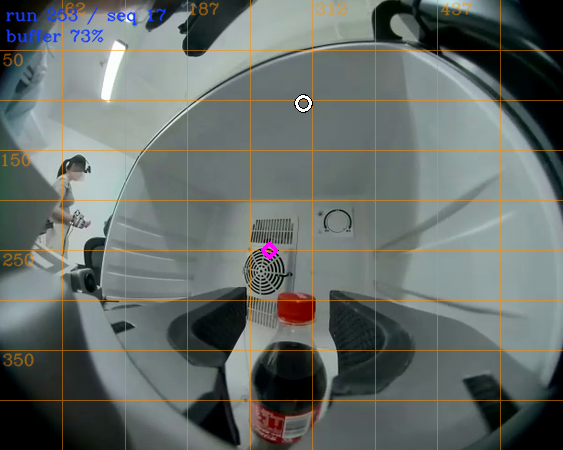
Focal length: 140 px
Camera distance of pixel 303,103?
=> Its depth is about 9.6 centimetres.
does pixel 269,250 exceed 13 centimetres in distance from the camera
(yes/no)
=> Yes.
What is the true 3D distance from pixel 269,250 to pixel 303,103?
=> Roughly 22.7 centimetres in a straight line.
